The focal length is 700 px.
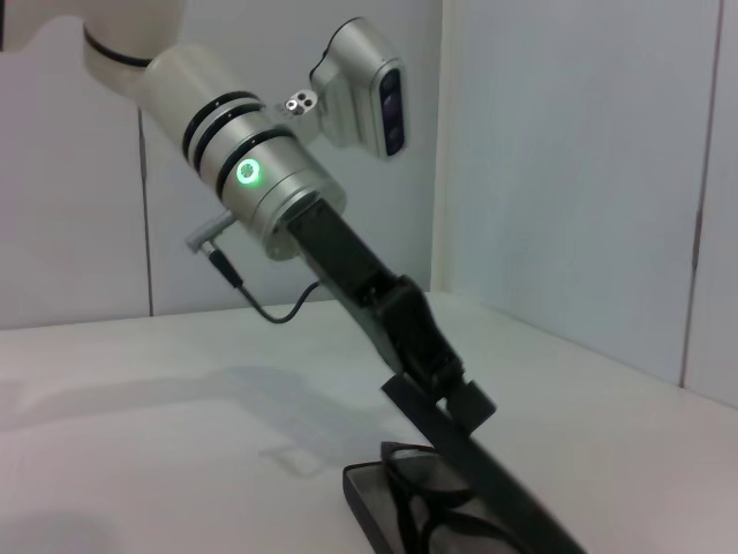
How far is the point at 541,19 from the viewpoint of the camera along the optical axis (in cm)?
71.5

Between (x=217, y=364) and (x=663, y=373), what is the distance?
407 millimetres

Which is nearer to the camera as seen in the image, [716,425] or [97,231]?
[716,425]

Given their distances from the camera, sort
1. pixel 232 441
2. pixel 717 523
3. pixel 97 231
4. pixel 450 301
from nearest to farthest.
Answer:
pixel 717 523 → pixel 232 441 → pixel 97 231 → pixel 450 301

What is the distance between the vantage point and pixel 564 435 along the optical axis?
526 mm

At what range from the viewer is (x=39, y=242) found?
0.718m

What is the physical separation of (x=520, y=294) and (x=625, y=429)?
0.905 feet

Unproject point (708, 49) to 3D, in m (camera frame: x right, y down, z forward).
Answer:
(0.260, -0.180, 0.552)

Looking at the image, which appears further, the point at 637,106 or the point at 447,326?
the point at 447,326

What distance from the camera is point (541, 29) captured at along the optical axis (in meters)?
0.717

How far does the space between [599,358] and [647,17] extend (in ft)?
1.027

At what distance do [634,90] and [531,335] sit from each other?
0.272 meters

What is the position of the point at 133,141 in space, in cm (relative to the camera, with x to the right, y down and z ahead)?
(-25.2, -14.3, 72.8)

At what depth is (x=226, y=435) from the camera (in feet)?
1.689

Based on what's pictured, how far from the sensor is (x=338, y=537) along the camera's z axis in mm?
398

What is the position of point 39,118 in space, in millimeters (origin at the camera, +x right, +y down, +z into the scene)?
(-326, -156, 682)

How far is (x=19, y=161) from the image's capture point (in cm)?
68.5

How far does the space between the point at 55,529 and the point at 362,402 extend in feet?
0.834

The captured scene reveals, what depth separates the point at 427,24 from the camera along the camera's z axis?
0.852 metres

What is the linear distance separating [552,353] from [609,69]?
27.6 centimetres

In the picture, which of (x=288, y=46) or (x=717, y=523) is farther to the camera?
(x=288, y=46)

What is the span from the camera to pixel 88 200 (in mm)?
726

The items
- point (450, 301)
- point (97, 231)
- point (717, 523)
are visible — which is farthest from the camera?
point (450, 301)
